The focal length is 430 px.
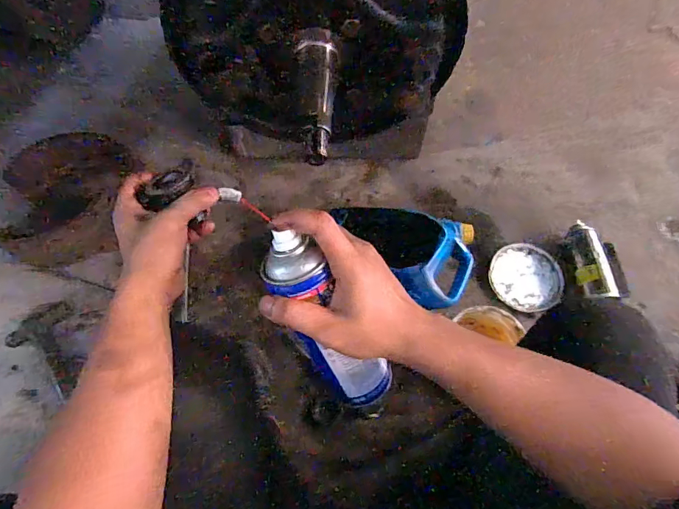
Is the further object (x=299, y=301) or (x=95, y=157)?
(x=95, y=157)

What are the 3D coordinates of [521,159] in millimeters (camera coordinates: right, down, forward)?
(429, -224, 1009)

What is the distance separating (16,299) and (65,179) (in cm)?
29.5

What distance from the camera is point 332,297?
1.101 ft

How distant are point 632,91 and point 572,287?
0.528 m

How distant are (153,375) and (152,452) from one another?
0.058 m

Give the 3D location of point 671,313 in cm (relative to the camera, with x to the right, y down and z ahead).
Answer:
(70.5, 12.6, 90.7)

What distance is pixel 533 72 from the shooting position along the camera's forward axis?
1.156 m

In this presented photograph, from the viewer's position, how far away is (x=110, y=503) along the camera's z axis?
0.968 feet

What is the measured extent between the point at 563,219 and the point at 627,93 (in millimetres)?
387

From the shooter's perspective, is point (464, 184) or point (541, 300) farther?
point (464, 184)

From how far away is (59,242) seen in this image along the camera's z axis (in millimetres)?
1006

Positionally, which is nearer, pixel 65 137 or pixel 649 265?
pixel 649 265

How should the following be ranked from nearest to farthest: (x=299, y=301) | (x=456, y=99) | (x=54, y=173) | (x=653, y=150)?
1. (x=299, y=301)
2. (x=653, y=150)
3. (x=54, y=173)
4. (x=456, y=99)

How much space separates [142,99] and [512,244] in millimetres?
973

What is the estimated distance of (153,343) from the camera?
0.359 m

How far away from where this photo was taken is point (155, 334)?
0.361 meters

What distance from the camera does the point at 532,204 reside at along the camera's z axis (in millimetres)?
961

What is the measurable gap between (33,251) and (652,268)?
4.518 ft

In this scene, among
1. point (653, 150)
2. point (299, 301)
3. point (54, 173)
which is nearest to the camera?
point (299, 301)

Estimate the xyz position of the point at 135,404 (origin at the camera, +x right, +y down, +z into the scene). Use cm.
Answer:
(-15.8, 11.6, 33.0)

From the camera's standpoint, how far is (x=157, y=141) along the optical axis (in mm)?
1086

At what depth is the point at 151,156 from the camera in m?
1.069
